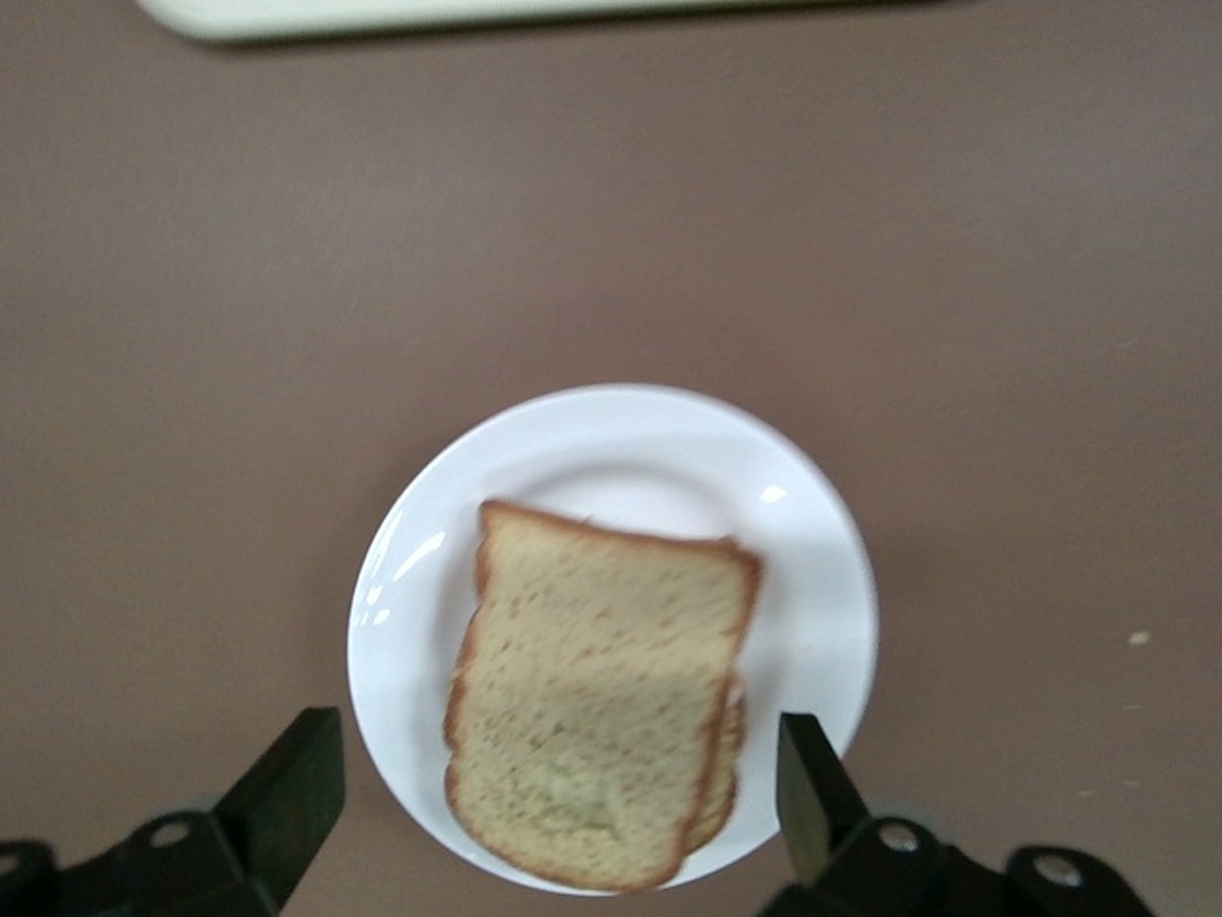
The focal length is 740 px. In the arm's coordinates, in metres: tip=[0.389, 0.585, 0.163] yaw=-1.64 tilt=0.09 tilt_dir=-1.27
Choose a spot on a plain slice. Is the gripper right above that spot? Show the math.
Plain slice: pixel (604, 635)
Where the gripper would land: (559, 583)
Gap right in the picture ≈ 0.017 m
Gap up in the picture ≈ -0.021 m
Picture right, in the arm's axes = (cos(yaw), sin(yaw)) = (cos(-1.64), sin(-1.64)) = (-0.069, -0.998)
Picture up, in the arm's axes = (-sin(yaw), cos(yaw)) = (0.998, -0.069)
Move = gap right × picture right + gap up × picture up = 0.017 × (-0.069, -0.998) + (-0.021) × (0.998, -0.069) = (-0.022, -0.016) m
Target = tip + move = (0.389, 0.585) + (-0.022, -0.016) = (0.367, 0.569) m
Length of the move = √((-0.022)² + (-0.016)²) = 0.027 m
Lined up (within 0.02 m)? 0.027 ≥ 0.02, so no
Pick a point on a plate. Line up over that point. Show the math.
Plate: pixel (659, 459)
Where the gripper would land: (559, 583)
Gap right in the picture ≈ 0.045 m
Gap up in the picture ≈ 0.047 m
Picture right, in the arm's axes = (cos(yaw), sin(yaw)) = (cos(-1.64), sin(-1.64)) = (-0.069, -0.998)
Picture up, in the arm's axes = (-sin(yaw), cos(yaw)) = (0.998, -0.069)
Move = gap right × picture right + gap up × picture up = 0.045 × (-0.069, -0.998) + 0.047 × (0.998, -0.069) = (0.044, -0.048) m
Target = tip + move = (0.389, 0.585) + (0.044, -0.048) = (0.433, 0.537) m
Length of the move = √(0.044² + (-0.048)²) = 0.065 m
Lined up before the move (within 0.02 m)? 0.065 ≥ 0.02, so no
